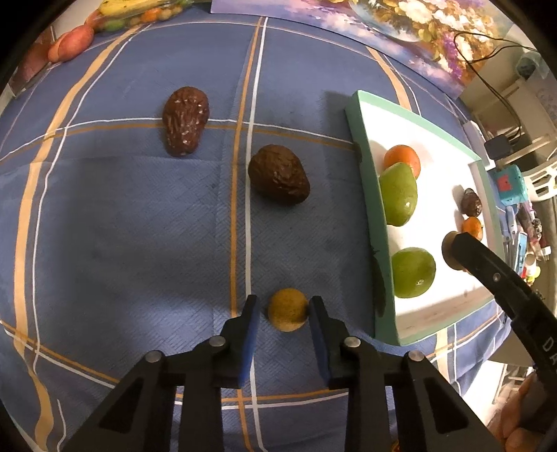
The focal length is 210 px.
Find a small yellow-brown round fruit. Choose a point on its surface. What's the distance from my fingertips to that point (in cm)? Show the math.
Where the fingertips would meet: at (281, 300), depth ≈ 13.1 cm
Small yellow-brown round fruit: at (287, 309), depth ≈ 12.1 cm
Ahead = object depth - fingertip depth = 12.1 - 13.1 = -1.0 cm
Right of the fingertips ≈ 0.4 cm
Down from the fingertips ≈ 0.4 cm
Straight-line distance = sqrt(ahead^2 + right^2 + down^2) = sqrt((-1.0)^2 + 0.4^2 + 0.4^2) = 1.1 cm
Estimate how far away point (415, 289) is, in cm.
13.2
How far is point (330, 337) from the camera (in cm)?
8.2
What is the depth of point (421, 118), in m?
0.18
